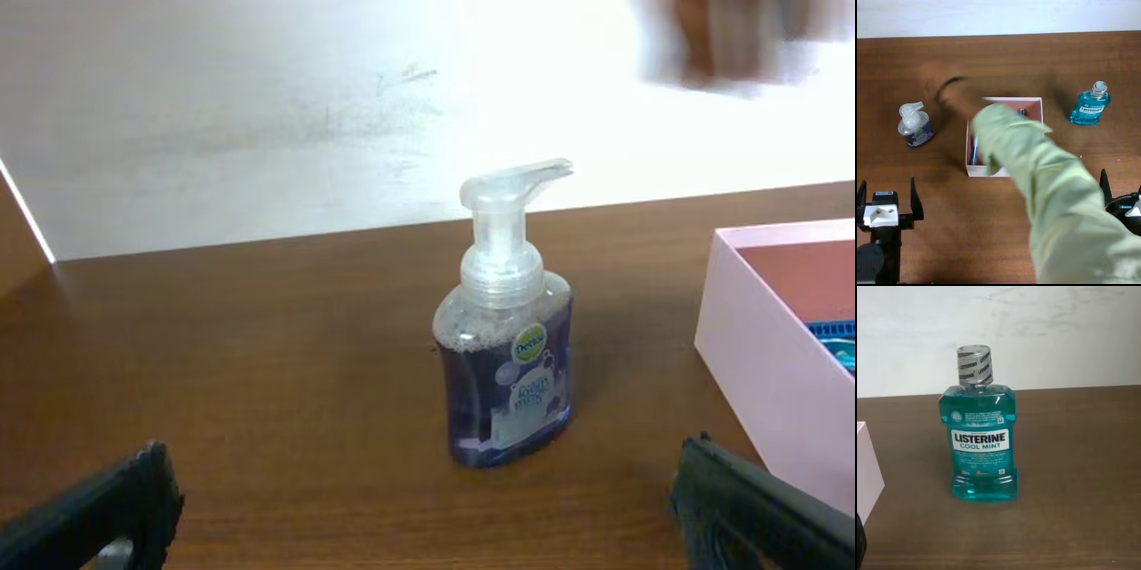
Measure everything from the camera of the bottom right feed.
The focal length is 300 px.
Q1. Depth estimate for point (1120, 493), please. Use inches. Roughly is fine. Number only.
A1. 14

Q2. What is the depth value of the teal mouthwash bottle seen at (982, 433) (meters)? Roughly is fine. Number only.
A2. 0.31

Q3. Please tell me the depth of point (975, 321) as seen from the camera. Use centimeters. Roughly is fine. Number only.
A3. 56

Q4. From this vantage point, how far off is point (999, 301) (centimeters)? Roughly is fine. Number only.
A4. 55

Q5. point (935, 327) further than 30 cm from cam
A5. yep

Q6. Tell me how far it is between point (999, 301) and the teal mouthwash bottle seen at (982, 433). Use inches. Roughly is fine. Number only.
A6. 13

